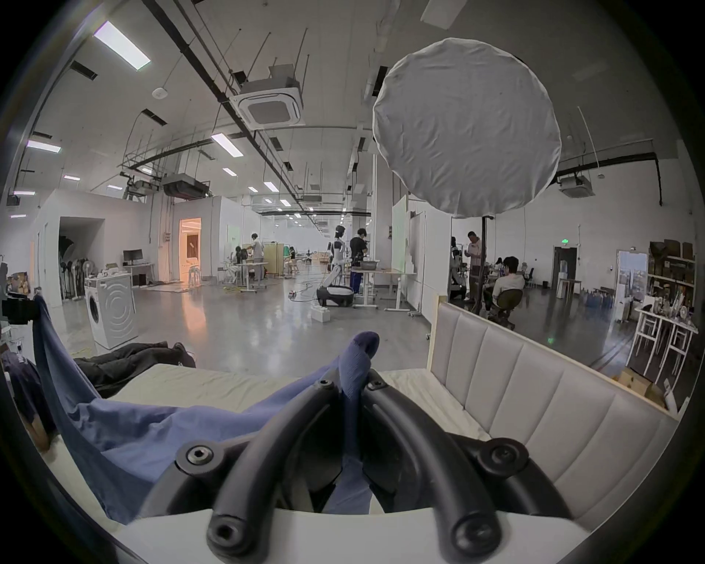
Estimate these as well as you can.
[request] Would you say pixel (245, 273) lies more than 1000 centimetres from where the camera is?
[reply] no
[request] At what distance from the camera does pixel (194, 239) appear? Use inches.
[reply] 229.1 inches
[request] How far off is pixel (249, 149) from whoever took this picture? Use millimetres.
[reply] 5080 millimetres
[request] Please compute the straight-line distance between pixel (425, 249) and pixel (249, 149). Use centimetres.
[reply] 590.6 centimetres
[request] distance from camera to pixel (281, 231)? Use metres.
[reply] 6.867 metres
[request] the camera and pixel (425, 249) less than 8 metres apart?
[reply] yes
